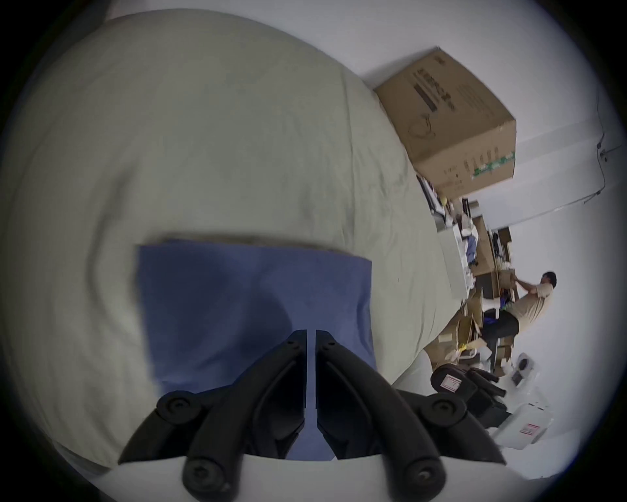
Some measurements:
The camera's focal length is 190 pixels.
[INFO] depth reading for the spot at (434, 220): 59.4 centimeters
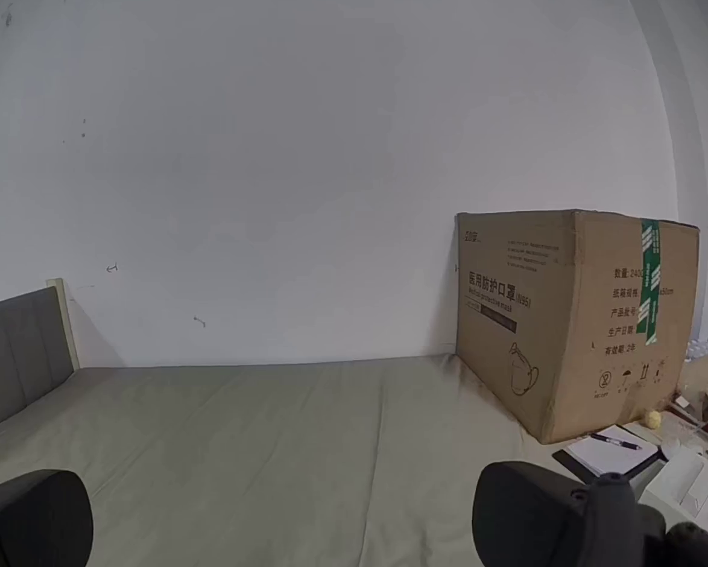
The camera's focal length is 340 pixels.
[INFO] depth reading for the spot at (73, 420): 66.7 centimeters
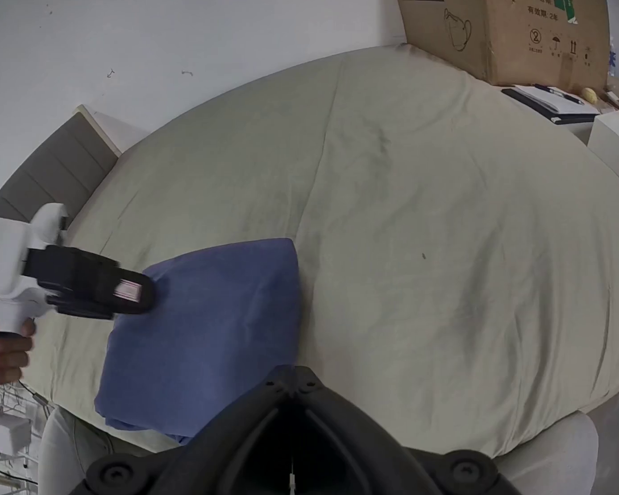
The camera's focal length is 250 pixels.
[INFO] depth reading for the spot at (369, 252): 24.6 centimeters
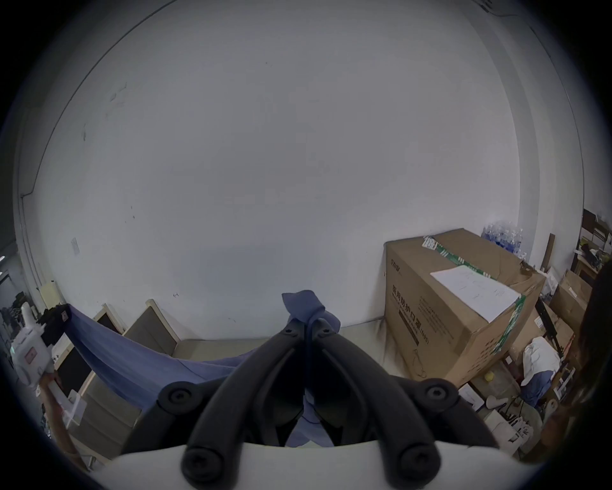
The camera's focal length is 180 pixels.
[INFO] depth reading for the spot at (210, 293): 91.7 centimeters
